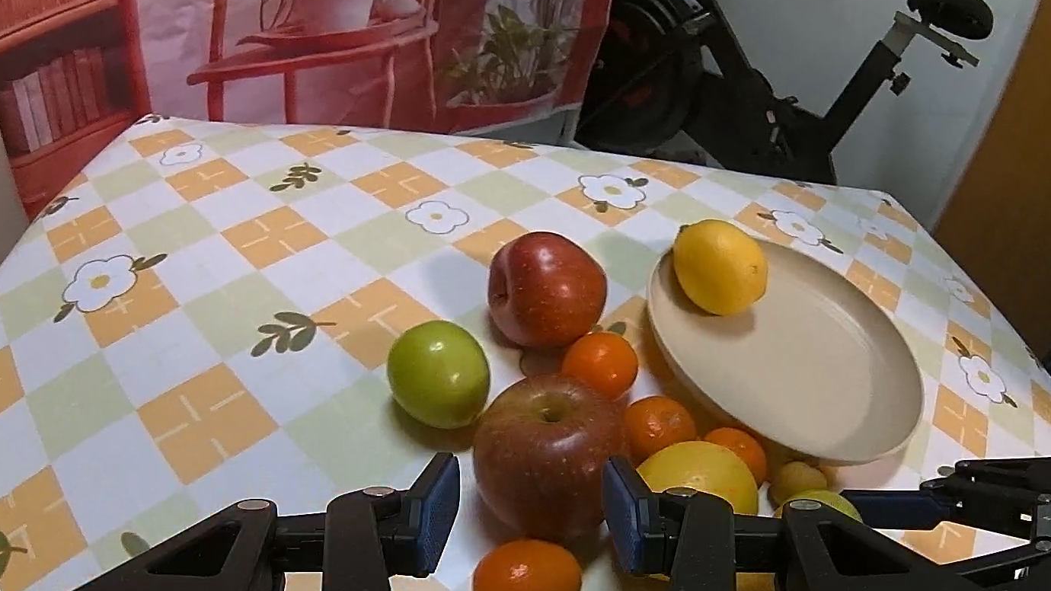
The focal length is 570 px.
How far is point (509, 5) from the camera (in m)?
1.00
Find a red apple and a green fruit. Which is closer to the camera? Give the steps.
Red apple: at (545, 287), depth ≈ 27.5 cm
Green fruit: at (435, 362), depth ≈ 24.2 cm
Comparison: 24.2 < 27.5
Closer: green fruit
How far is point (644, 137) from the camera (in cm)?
141.7
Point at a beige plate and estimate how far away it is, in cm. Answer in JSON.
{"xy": [812, 369], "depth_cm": 33.3}
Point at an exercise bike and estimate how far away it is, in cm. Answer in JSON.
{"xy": [651, 87], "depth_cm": 132.3}
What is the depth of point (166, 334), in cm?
27.2
